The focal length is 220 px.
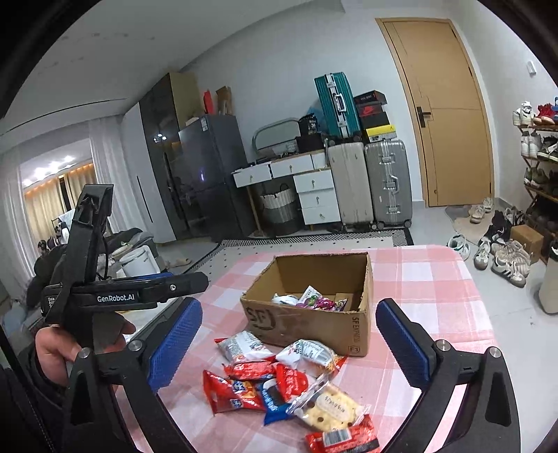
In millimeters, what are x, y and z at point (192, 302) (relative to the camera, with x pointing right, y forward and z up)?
(-50, 101, -32)

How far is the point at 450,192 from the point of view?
192.0 cm

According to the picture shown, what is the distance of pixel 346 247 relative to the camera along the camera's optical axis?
181.9 cm

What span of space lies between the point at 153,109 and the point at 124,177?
4.387ft

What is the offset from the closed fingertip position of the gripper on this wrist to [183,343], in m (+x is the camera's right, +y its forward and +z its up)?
(-0.051, -0.045, -0.012)

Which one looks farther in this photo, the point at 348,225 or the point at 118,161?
the point at 118,161

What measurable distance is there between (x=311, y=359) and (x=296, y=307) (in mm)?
81

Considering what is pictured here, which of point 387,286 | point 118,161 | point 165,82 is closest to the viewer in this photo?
point 387,286

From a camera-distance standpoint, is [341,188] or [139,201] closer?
[341,188]

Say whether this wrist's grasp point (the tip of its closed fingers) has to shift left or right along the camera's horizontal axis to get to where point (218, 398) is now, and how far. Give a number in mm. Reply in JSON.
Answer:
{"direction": "left", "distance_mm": 104}

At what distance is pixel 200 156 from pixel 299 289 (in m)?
2.40

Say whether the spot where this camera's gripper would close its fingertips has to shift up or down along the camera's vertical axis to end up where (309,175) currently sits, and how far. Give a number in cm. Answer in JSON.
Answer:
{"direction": "up", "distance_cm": 67.0}

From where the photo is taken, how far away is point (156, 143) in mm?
2544

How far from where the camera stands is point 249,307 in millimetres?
351

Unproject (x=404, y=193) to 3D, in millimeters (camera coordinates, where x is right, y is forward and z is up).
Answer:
(1046, 1719, 432)

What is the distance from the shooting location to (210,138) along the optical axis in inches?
84.09

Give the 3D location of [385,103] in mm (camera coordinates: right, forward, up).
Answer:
(957, 1655, 1370)

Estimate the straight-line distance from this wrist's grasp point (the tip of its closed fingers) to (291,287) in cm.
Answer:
38.5

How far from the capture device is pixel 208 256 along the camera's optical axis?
7.729 feet

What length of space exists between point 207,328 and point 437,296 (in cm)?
53.3

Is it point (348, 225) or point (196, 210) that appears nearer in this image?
point (348, 225)

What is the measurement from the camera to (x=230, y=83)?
7.292 ft

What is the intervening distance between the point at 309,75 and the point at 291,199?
1503mm

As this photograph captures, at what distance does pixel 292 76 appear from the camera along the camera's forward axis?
195.7 cm

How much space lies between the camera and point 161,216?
10.104 ft

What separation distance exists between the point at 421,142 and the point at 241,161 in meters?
2.14

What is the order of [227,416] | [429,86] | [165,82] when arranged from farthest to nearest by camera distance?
[165,82] → [429,86] → [227,416]
